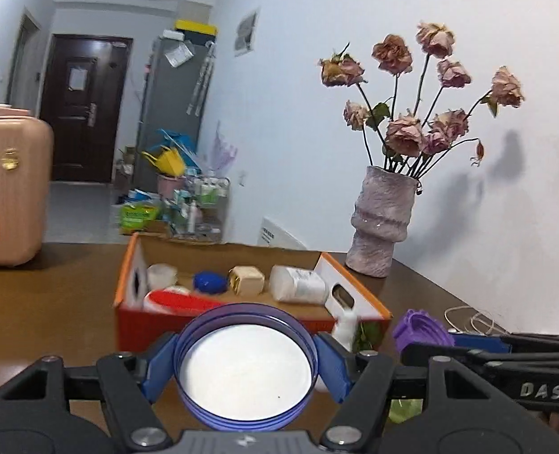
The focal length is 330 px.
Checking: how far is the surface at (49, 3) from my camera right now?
2712 millimeters
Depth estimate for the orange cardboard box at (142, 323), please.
296 millimeters
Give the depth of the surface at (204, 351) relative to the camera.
141 millimeters
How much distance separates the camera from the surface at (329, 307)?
528 millimeters
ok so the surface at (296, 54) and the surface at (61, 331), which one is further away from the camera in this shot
the surface at (296, 54)
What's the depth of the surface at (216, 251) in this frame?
539 millimeters
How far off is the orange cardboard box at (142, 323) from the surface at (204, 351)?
189 millimeters
